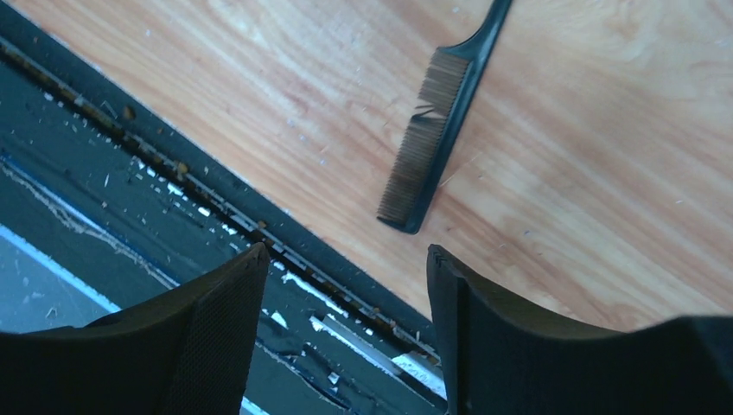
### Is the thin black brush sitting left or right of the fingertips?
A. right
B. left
A.

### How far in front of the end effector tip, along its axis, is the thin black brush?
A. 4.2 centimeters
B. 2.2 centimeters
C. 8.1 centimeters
C.

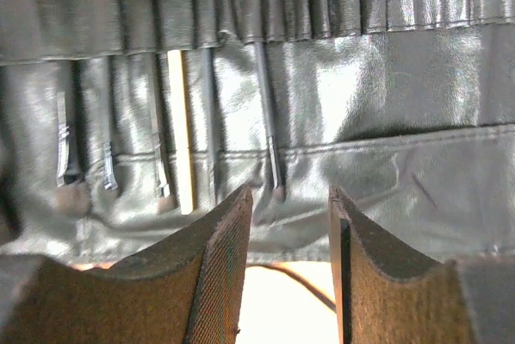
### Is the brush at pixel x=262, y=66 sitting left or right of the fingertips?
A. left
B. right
A.

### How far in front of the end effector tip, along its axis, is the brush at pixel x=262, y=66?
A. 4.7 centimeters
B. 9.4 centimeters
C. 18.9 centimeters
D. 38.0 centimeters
B.

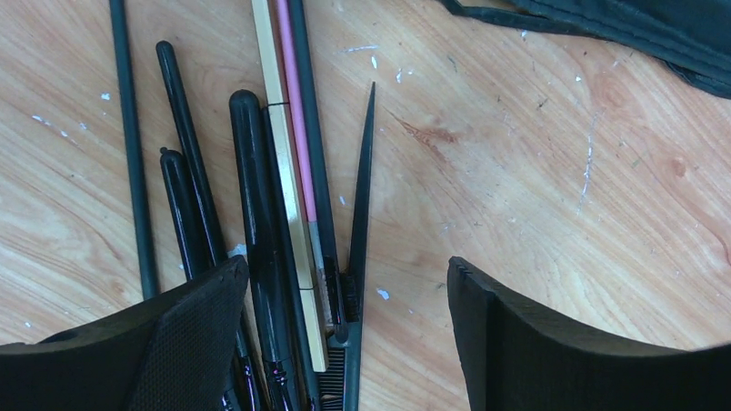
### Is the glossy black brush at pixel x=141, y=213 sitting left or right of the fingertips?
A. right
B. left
B.

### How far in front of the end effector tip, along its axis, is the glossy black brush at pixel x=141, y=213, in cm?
1.8 centimeters

